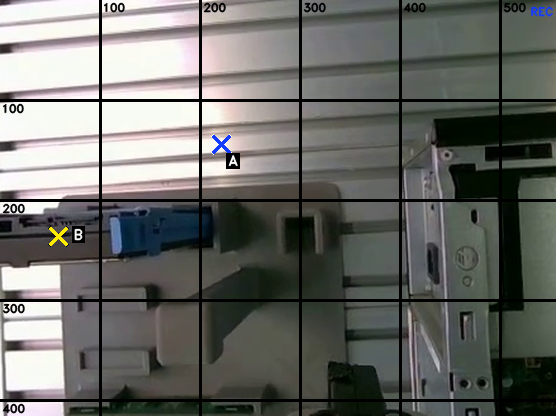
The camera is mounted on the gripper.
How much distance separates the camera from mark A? ~38.9 centimeters
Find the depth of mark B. ~24.1 centimeters
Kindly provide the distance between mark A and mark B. ~17.0 centimeters
